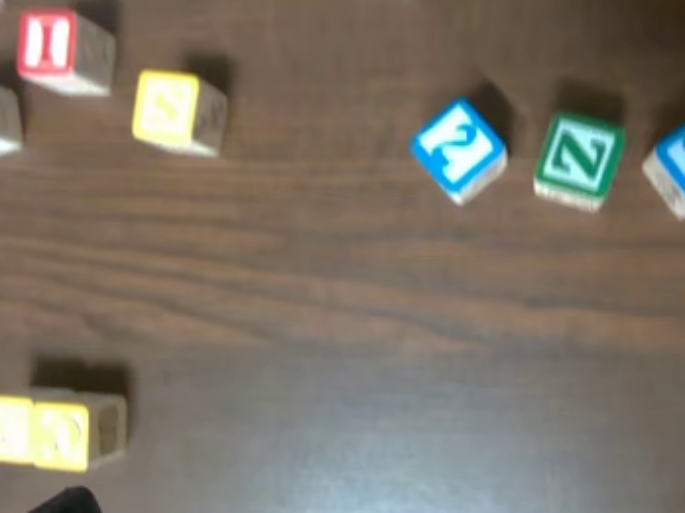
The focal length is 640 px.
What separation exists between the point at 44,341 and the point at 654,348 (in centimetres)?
30.5

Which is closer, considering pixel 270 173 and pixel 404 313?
pixel 404 313

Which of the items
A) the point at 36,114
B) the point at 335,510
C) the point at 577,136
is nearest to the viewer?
the point at 577,136

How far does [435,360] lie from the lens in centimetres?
29.1

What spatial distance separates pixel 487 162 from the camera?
0.260 m

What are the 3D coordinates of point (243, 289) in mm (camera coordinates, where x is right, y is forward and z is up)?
(-48, 321, -17)

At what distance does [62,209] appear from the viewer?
353mm

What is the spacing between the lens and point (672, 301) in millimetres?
263

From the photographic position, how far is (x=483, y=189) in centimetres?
29.0

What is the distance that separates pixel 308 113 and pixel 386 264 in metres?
0.084

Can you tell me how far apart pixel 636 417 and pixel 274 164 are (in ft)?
0.674

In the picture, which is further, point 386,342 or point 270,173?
point 270,173

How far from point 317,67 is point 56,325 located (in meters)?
0.191

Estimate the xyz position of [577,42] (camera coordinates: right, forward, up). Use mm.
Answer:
(106, 282, 96)

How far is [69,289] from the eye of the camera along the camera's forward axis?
34.9 centimetres

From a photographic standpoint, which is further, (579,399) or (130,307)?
(130,307)

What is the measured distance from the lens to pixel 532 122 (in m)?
0.285

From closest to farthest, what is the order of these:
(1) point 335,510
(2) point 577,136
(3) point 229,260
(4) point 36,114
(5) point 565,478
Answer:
(2) point 577,136
(5) point 565,478
(1) point 335,510
(3) point 229,260
(4) point 36,114

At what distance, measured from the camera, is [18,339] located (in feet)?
1.168

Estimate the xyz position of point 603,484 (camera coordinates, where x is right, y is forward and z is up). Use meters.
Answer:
(0.115, 0.266, -0.101)

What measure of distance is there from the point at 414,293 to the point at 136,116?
0.151 meters

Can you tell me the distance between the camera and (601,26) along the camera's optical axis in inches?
10.99

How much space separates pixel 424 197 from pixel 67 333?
200mm
